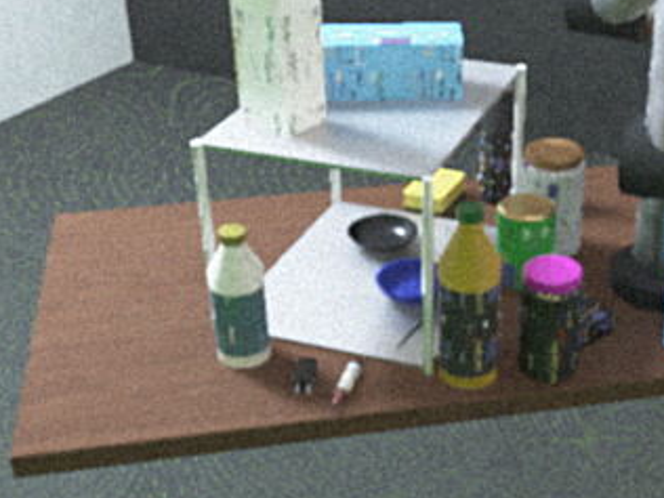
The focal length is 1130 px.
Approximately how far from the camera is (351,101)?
1369mm

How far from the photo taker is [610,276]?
142.8 centimetres

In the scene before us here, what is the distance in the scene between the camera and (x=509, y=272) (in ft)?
4.68

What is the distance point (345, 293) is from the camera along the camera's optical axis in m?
1.45

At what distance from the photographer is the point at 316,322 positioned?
1389 millimetres

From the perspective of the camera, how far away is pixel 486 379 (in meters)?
1.26

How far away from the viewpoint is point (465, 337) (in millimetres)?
1230

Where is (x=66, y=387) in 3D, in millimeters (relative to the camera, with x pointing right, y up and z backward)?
(-297, -156, -1309)

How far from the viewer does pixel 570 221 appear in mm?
1475

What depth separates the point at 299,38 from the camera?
4.091ft

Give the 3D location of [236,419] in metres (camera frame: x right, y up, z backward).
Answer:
(-0.103, -0.184, -1.240)

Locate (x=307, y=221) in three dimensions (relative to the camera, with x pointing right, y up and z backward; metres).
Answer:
(-0.034, 0.039, -1.634)
